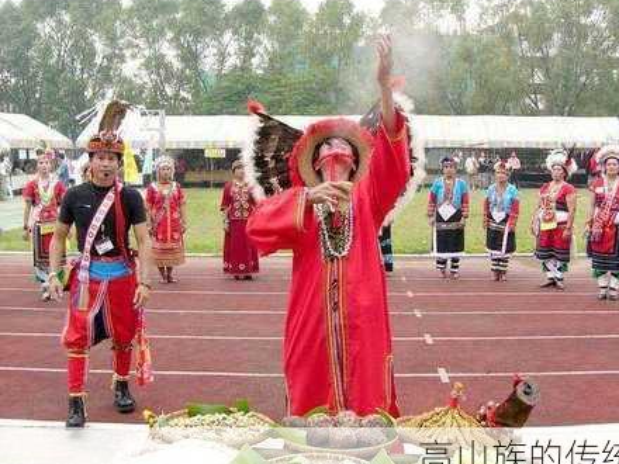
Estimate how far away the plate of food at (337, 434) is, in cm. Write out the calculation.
Opposite edges: (277, 435), (397, 434)
True size ≈ 36.5 cm
Size in the image = √((397 - 277)² + (435 - 434)²) = 120 px
Focal length ≈ 860 px
Distance from the camera = focal length × true size / size in the image = 860 × 36.5 / 120 = 261.6 cm
